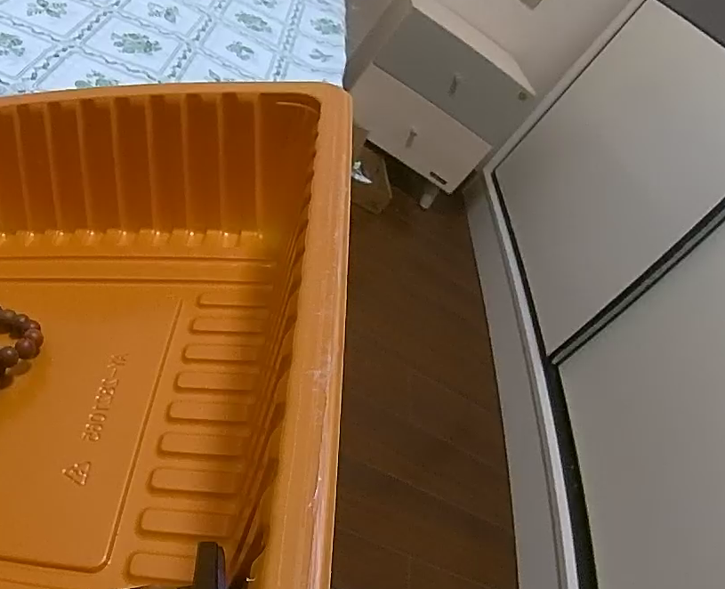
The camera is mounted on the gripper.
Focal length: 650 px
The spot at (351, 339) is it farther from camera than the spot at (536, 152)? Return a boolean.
False
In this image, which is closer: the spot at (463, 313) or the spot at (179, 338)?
The spot at (179, 338).
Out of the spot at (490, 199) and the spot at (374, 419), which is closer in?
The spot at (374, 419).
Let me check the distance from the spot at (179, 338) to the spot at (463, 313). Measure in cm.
145 centimetres.
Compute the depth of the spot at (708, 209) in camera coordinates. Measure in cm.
122 centimetres.
